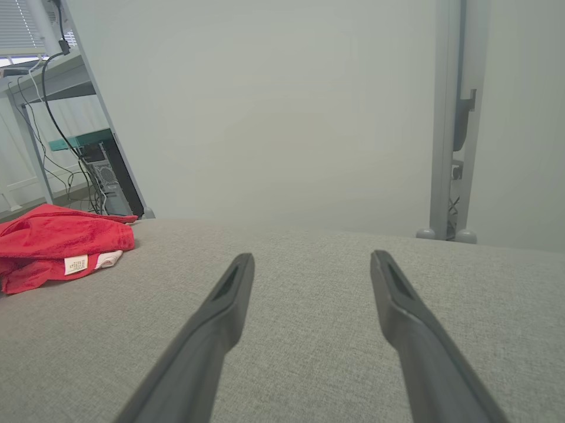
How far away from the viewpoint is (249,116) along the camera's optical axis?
67.3 cm

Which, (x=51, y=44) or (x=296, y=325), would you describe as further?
(x=51, y=44)

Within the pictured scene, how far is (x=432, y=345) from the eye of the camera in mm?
66

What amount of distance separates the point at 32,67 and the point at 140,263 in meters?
1.23

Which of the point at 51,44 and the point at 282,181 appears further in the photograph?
the point at 51,44

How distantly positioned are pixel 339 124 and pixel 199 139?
15.74 inches

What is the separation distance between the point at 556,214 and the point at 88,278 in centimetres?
69.0

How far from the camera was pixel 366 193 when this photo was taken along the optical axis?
59.8 centimetres

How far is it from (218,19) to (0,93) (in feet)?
3.64

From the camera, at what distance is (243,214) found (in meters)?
0.82

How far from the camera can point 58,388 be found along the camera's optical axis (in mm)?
214

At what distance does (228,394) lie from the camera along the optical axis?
17.8 centimetres

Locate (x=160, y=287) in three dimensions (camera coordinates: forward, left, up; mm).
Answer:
(310, 124, -79)

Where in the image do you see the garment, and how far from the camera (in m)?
(43, 247), 0.383 m

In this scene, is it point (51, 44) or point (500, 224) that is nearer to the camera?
point (500, 224)

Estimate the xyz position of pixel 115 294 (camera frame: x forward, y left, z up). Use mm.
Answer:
(314, 172, -86)

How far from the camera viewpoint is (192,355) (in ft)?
0.22

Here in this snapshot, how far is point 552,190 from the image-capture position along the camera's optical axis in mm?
422
